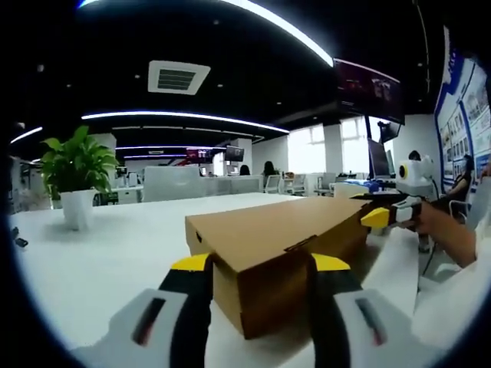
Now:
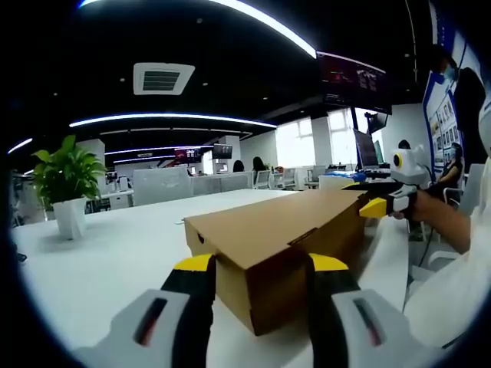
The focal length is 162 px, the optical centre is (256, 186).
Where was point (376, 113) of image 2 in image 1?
[389, 123]
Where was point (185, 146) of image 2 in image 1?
[197, 146]
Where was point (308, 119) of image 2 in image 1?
[321, 126]
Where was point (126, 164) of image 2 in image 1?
[136, 160]
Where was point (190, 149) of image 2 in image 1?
[202, 150]
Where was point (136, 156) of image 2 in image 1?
[147, 152]
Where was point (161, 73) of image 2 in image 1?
[176, 73]
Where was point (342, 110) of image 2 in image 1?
[355, 118]
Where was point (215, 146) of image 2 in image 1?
[228, 148]
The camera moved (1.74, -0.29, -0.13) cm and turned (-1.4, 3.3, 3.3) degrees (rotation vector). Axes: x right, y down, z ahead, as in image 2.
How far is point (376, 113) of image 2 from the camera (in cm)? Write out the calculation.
In image 1: (389, 123)
Lens distortion: too large to triangulate
Estimated depth ~ 126.8 cm
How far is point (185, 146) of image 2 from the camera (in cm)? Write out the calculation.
In image 1: (197, 146)
Lens distortion: too large to triangulate
Estimated depth ~ 564.8 cm
